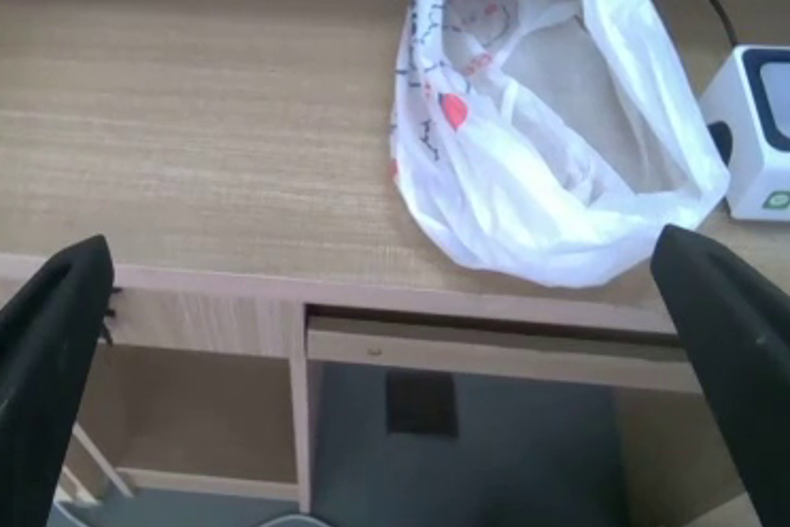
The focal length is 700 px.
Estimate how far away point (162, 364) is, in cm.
106.1
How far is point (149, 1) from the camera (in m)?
0.605
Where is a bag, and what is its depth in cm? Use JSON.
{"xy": [506, 175], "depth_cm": 40.6}
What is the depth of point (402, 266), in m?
0.459
